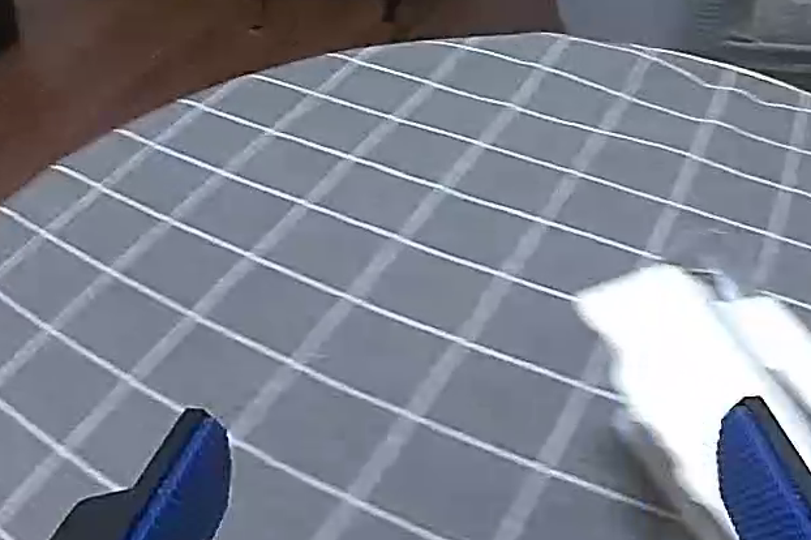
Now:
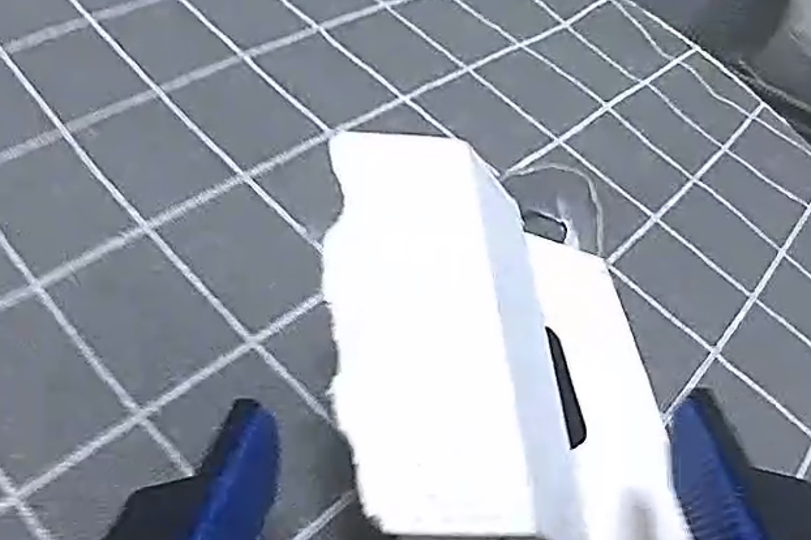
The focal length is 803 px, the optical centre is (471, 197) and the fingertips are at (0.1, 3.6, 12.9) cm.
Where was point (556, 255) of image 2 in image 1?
[750, 312]
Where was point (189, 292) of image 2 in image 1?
[478, 454]
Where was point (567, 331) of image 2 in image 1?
[781, 364]
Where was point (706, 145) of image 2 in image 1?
[780, 153]
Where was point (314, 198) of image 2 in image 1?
[550, 343]
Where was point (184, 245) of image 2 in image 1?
[452, 419]
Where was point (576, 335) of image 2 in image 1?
[787, 364]
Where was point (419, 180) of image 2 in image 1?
[659, 305]
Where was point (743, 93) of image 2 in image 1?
[784, 91]
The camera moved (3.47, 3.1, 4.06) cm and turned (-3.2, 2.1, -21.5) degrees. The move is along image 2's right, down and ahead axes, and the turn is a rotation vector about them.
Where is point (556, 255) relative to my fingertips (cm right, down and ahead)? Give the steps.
Same point in image 1: (750, 312)
Lens distortion: too large to triangulate
Depth ≈ 17.4 cm
Right of the camera = (x - centre x) · depth / focal length = (556 - 471) · 17.4 / 803 = 1.8 cm
Down from the camera = (y - centre y) · depth / focal length = (255 - 197) · 17.4 / 803 = 1.3 cm
From the fingertips = (right, down, depth) - fingertips = (1.8, 1.3, 17.4) - (0.1, 3.6, 12.9) = (1.7, -2.3, 4.5) cm
Between the fingers? no
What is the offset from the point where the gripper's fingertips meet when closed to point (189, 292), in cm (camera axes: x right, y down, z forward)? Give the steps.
Same point in image 1: (478, 454)
Lens distortion: small
Without the rotation = (478, 454) rotated by (3.2, -2.1, 21.5) degrees = (364, 387)
Shift in x = 364 - 189 = 175 px
Pixels from centre = 364 - 471 = -107 px
Depth = (focal length · move right - pixels from centre · move ahead) / shift = (803 · 3.47 - (-107) · 4.06) / 175 = (2786.41 - (-434.42)) / 175 = 3220.83 / 175 = 18.4 cm
Right of the camera ≈ -6.8 cm
Down from the camera ≈ 2.3 cm
From the fingertips = (right, down, depth) - fingertips = (-6.8, 2.3, 18.4) - (0.1, 3.6, 12.9) = (-6.9, -1.3, 5.5) cm
Between the fingers? no
